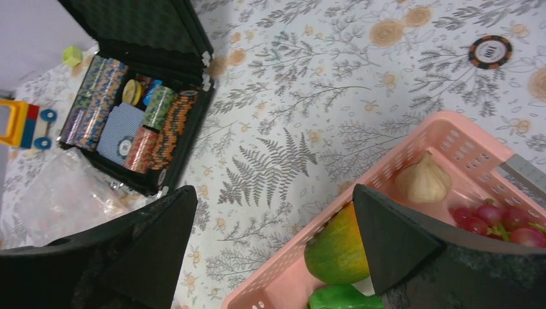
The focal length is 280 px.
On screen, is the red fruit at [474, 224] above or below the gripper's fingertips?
below
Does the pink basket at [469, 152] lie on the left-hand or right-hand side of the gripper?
right
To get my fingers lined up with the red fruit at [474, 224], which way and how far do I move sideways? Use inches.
right by 7.2 in
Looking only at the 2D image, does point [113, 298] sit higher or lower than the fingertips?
lower
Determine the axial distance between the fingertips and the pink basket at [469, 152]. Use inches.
3.2 in
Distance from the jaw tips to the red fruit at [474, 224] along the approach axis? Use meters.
0.032 m
